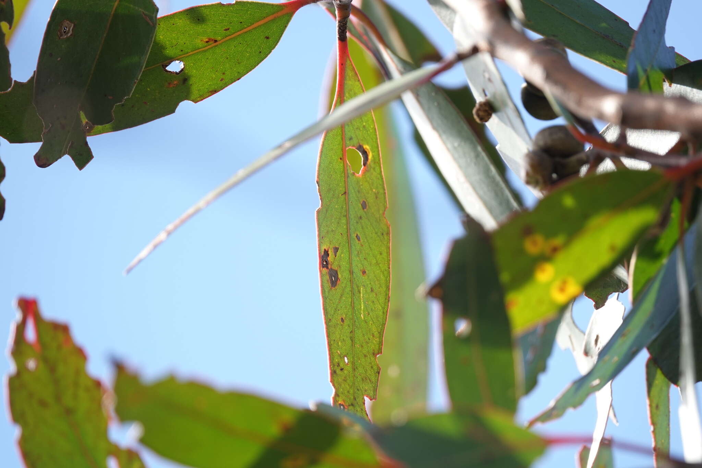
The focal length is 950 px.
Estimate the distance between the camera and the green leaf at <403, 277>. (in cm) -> 29.4
